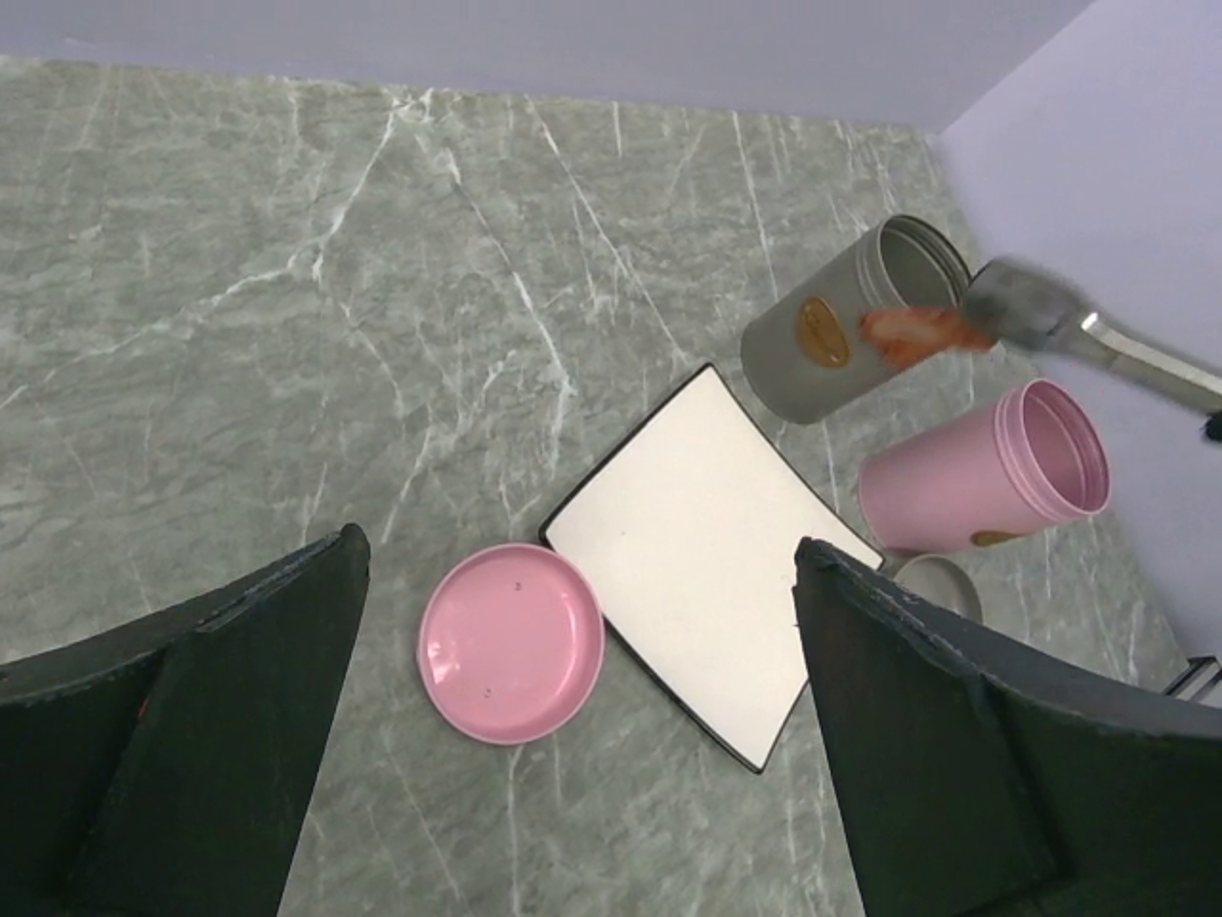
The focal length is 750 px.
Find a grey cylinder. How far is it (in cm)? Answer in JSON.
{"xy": [808, 362], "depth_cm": 57.9}
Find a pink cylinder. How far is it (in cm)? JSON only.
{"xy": [1016, 467], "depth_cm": 52.5}
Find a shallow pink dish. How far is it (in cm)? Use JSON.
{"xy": [510, 629], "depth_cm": 44.8}
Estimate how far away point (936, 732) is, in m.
0.09
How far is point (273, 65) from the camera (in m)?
0.51
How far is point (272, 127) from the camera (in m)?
0.50
